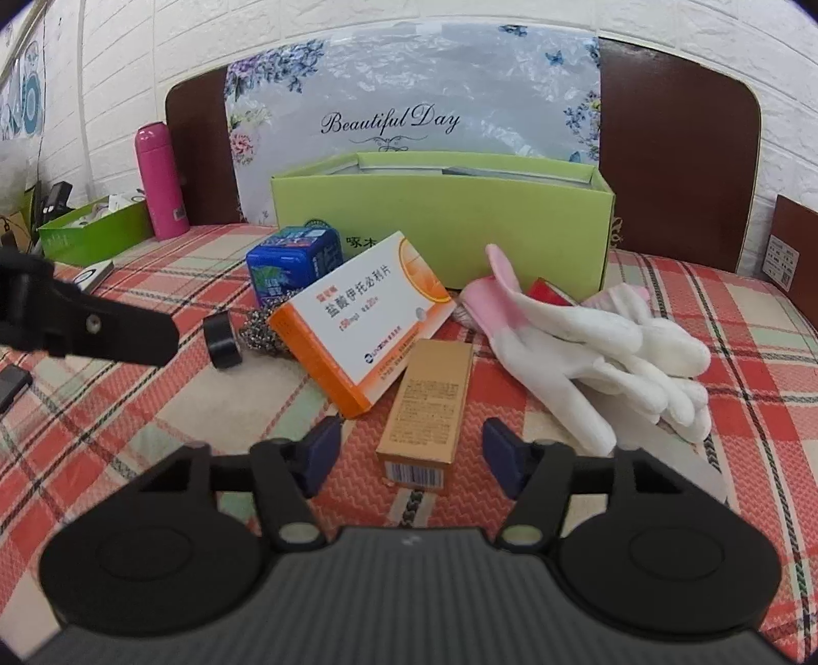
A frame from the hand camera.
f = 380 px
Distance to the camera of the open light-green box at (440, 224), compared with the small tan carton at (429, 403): farther.
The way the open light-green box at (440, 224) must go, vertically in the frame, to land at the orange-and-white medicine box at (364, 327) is down.
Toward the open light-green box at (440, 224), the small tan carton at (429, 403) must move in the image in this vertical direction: up.
